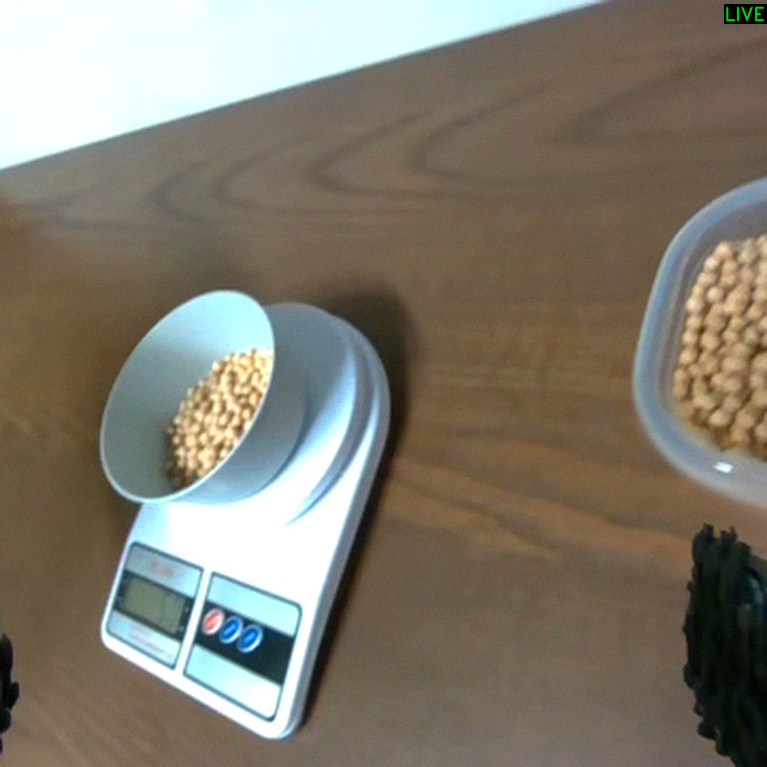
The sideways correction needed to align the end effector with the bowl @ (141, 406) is 0.105 m to the left.
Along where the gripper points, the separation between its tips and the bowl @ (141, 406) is 0.282 m.
